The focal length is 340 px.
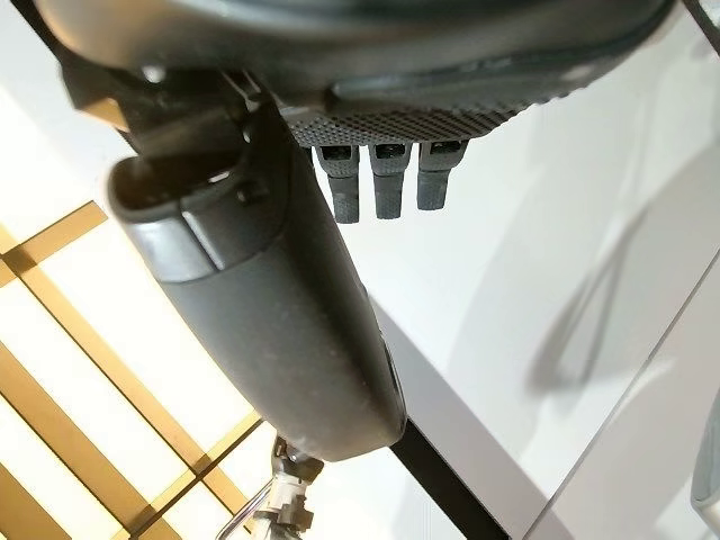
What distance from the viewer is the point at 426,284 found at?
0.330 metres

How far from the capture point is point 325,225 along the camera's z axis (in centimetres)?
6.2

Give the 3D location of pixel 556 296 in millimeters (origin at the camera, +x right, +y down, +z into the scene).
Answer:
(217, 17, 377)

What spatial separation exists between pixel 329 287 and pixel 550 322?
1.213ft

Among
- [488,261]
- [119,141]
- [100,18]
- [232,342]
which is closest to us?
[100,18]

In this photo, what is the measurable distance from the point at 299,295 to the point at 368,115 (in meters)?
0.038

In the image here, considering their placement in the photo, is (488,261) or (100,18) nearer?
(100,18)

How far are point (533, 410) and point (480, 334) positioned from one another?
88mm

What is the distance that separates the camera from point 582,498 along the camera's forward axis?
320 mm

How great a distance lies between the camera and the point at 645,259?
0.437 m

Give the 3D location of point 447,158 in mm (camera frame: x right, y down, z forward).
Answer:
(35, -50, 137)

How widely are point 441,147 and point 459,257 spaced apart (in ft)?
0.763

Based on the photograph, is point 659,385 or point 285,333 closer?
point 285,333

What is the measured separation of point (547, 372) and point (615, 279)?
0.166m

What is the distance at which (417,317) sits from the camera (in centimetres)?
31.6

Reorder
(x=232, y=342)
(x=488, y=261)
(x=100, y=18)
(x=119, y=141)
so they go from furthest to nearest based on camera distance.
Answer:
(x=488, y=261), (x=119, y=141), (x=232, y=342), (x=100, y=18)

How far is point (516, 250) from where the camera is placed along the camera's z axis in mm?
376

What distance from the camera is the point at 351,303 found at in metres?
0.069

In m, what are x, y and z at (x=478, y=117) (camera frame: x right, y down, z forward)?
(0.025, -0.034, 0.071)

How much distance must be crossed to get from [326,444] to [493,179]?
1.255ft

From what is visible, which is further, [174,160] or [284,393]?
[284,393]

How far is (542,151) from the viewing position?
1.409 feet

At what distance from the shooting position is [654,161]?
49.9 cm
